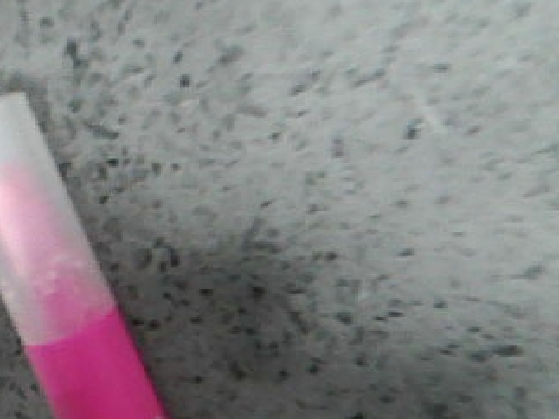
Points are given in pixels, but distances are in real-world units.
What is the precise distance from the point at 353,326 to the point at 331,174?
0.026 metres

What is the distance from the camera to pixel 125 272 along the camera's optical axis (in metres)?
0.134

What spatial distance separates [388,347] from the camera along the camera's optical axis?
14.5 centimetres

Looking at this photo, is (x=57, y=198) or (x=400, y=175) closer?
(x=57, y=198)

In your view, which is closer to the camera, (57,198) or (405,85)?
(57,198)

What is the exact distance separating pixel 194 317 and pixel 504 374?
55mm

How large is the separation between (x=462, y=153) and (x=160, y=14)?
0.055 meters

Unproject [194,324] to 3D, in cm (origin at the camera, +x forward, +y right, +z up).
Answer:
(13.7, -1.4, -1.9)

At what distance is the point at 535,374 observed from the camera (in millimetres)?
152

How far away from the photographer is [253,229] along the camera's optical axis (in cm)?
13.9

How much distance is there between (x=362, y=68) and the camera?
0.143m

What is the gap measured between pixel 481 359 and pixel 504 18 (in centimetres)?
5.7

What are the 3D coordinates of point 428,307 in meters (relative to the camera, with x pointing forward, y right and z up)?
(0.147, 0.025, -0.017)

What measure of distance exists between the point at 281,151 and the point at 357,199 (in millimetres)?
15

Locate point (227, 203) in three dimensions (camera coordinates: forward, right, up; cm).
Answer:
(13.7, -0.8, 0.1)

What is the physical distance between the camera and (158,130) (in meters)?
0.134

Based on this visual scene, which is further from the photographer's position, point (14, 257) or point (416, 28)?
point (416, 28)

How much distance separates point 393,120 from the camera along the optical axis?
0.144 meters

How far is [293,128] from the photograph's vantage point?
140 mm

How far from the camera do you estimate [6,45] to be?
0.128 metres

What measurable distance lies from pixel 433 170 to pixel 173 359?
0.174 feet
